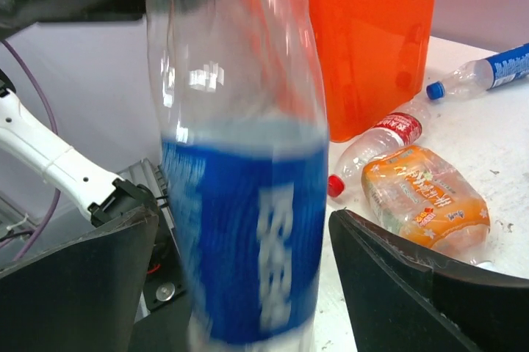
### Which direction, left or right, aligns the end effector with the orange label near x=424, y=193?
right

### Which direction, left or right, aligns the end effector with the red-labelled bottle near x=380, y=139?
right

### How much does the wrist need to advance for the fingertips to be even with the red-labelled bottle near x=380, y=139? Report lengths in inches. Leave out the unit.
11.3

### What's the approach-axis offset to the orange label near x=424, y=193 from the fingertips? Report lengths in inches. Leave out the unit.
5.9

